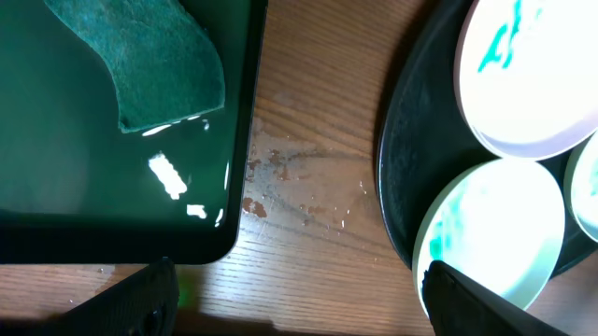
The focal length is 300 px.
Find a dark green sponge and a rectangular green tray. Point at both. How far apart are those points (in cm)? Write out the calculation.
Dark green sponge: pixel (152, 45), depth ≈ 17.2 cm
Rectangular green tray: pixel (90, 213), depth ≈ 21.9 cm
Offset in the image plane ≈ 12.4 cm
Depth offset = 21.9 - 17.2 = 4.7 cm
Distance = sqrt(offset in the image plane^2 + depth offset^2) = sqrt(12.4^2 + 4.7^2) = 13.3 cm
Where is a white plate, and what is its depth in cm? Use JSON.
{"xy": [492, 227], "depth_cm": 30.7}
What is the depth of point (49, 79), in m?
0.19
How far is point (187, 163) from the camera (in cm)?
22.5
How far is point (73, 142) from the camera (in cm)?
20.2
